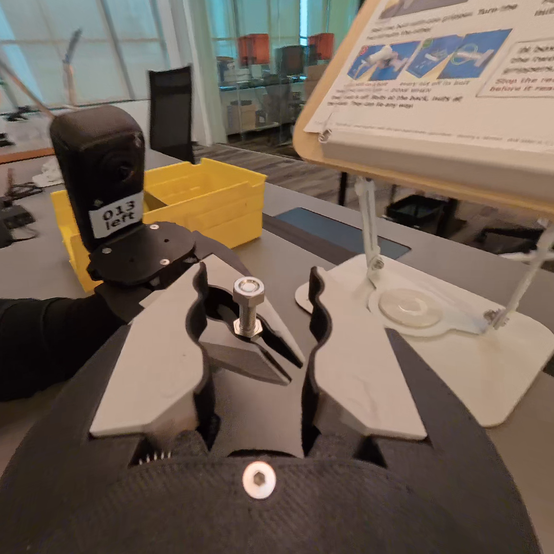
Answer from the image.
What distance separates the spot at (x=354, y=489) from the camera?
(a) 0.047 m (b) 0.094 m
(a) 0.047 m
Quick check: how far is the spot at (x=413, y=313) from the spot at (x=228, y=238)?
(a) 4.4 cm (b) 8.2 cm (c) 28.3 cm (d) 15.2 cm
(c) 28.3 cm
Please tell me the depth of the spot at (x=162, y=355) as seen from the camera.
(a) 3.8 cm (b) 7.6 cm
(b) 7.6 cm
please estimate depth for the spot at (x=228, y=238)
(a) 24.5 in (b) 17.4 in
(b) 17.4 in
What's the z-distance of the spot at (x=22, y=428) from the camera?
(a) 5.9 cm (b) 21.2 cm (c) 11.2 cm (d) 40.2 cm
(b) 21.2 cm
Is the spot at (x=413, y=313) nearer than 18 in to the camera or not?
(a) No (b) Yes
(b) Yes
